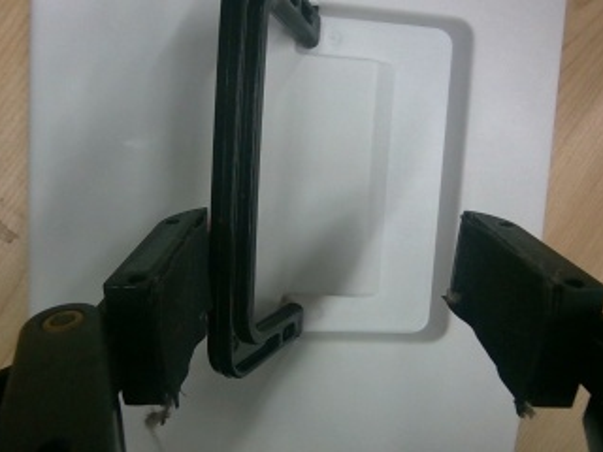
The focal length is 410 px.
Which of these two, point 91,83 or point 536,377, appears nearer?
point 536,377

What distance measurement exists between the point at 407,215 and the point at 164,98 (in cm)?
9.1

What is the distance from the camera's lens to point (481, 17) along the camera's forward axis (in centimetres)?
13.8

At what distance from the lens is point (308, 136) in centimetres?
13.7

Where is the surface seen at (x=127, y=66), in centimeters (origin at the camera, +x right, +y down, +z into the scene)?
(-5.7, -5.2, 13.3)

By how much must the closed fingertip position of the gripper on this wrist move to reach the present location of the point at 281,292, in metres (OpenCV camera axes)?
(-0.015, 0.015, 0.027)

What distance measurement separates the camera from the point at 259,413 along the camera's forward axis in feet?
0.477

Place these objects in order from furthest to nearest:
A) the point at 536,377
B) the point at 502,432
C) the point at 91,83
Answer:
the point at 502,432 > the point at 91,83 > the point at 536,377

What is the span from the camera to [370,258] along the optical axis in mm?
144

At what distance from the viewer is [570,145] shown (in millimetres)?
171

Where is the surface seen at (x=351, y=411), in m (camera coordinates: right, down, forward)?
(0.018, 0.067, 0.148)

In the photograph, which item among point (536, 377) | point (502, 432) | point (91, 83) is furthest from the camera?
point (502, 432)

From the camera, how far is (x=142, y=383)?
0.232 feet

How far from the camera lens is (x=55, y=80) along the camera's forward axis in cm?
13.1

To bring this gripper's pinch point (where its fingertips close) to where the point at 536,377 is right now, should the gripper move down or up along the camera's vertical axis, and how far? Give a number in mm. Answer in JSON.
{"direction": "down", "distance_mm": 20}

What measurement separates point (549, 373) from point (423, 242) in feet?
0.248

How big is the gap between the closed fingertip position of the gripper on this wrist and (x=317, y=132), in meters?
0.045

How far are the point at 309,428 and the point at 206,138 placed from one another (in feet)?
0.357

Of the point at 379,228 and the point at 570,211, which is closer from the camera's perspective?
the point at 379,228

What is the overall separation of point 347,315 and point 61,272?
0.321 ft

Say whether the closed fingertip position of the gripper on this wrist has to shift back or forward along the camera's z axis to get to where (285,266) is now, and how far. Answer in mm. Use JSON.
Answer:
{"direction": "forward", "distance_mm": 26}

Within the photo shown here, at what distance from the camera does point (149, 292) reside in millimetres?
66

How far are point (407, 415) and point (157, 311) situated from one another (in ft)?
0.390

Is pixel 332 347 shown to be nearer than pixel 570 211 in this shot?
Yes

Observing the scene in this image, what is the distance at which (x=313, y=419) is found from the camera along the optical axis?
147 millimetres

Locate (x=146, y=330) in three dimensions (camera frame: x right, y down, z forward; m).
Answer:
(-0.026, 0.017, 0.067)

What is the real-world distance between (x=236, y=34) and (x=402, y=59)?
2.74 inches
